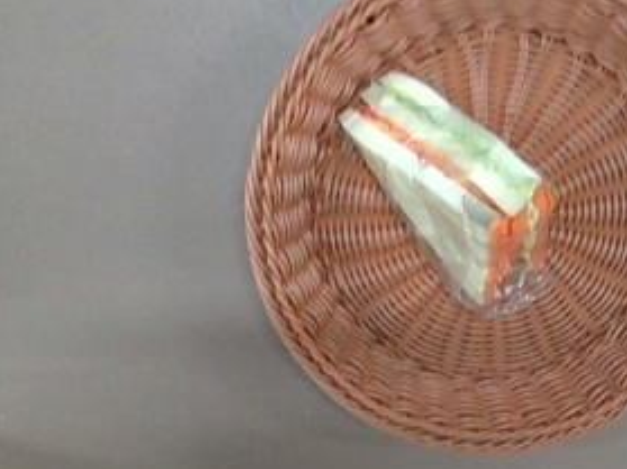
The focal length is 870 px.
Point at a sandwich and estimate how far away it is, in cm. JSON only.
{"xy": [446, 214], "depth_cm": 45.6}
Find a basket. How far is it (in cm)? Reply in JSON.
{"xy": [309, 315], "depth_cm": 53.9}
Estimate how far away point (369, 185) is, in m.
0.55
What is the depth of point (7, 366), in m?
0.60
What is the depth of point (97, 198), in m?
0.57
